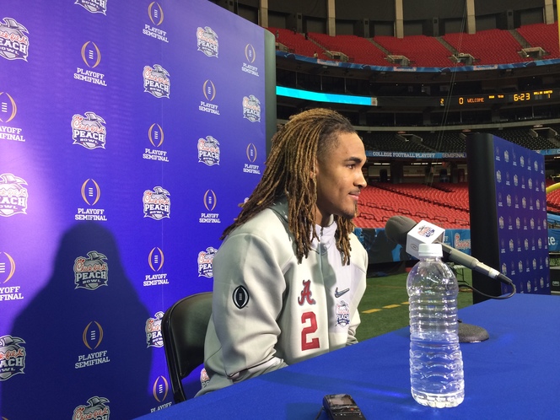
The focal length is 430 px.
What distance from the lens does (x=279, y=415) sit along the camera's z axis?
737 millimetres

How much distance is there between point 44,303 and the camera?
7.10 ft

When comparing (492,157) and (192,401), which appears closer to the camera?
(192,401)

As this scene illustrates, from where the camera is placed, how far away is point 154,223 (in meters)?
2.75

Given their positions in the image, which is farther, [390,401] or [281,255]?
[281,255]

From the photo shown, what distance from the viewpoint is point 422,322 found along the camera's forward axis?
3.58ft

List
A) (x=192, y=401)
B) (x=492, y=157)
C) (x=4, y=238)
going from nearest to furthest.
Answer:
(x=192, y=401) → (x=4, y=238) → (x=492, y=157)

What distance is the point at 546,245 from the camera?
5.03m

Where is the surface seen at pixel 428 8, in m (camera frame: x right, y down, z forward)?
(8.27, -11.22, 24.12)

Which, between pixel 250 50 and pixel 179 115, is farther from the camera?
pixel 250 50

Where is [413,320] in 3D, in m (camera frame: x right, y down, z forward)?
(0.33, 0.27, 1.07)

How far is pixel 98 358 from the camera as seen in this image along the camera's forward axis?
236 centimetres

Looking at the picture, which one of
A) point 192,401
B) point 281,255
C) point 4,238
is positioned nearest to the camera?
point 192,401

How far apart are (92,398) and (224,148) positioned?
6.19 ft

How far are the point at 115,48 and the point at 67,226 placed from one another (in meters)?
1.11

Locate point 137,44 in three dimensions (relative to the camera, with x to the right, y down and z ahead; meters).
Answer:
(-0.90, -1.05, 2.74)

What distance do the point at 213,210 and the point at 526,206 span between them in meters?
3.32

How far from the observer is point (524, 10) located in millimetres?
23891

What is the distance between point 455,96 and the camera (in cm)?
2228

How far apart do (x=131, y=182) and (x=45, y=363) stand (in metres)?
1.07

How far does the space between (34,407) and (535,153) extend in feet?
17.0

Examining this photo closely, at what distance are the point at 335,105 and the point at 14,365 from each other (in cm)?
2157

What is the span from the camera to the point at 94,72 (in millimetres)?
2490
